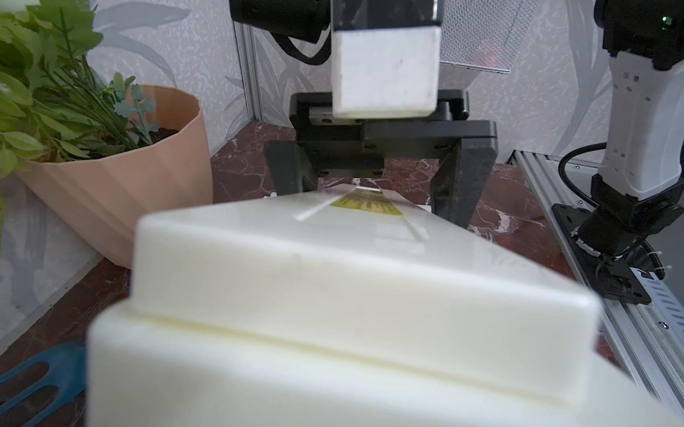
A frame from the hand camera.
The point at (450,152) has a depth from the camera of 14.8 centimeters.
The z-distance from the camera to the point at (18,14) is 17.7 centimeters.
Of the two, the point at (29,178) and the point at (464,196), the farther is the point at (29,178).
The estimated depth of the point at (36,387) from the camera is 26.5 centimeters.
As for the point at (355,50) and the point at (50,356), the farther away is the point at (50,356).
